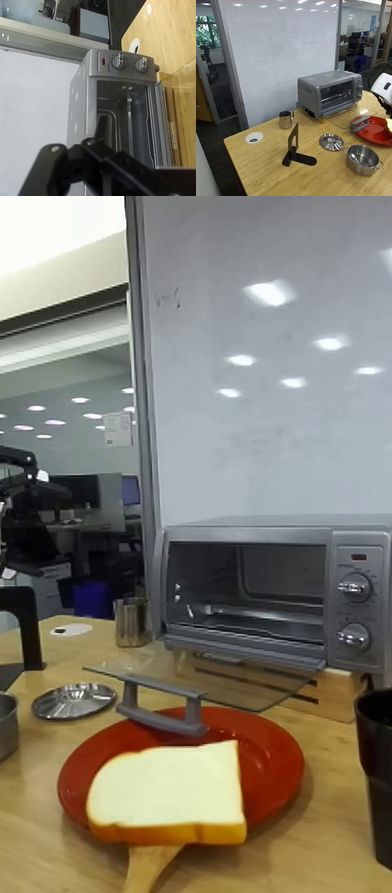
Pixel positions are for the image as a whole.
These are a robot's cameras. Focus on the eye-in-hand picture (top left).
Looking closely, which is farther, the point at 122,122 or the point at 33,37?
the point at 33,37

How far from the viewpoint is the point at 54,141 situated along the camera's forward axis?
0.868 metres

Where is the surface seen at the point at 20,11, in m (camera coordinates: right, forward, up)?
(-1.153, 3.241, 1.309)

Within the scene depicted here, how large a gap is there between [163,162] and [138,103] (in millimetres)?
185

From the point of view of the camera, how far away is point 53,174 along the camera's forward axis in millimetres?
93

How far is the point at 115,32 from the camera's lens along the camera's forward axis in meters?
3.037

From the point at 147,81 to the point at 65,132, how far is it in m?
0.506

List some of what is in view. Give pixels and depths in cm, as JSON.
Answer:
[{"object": "oven", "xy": [94, 64], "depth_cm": 50.5}]

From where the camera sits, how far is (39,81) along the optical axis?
3.162 feet

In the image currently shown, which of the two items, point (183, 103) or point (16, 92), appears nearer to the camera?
point (183, 103)

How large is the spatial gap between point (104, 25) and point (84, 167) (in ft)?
11.402

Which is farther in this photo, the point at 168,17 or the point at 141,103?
the point at 168,17

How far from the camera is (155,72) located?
533 millimetres

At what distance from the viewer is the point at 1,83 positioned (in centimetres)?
90.2

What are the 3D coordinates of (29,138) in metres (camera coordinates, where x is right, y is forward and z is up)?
(-0.267, 0.843, -0.161)

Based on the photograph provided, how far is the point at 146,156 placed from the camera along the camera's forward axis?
0.485 metres

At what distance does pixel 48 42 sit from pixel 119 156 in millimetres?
2969

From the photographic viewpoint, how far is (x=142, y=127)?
52.5cm
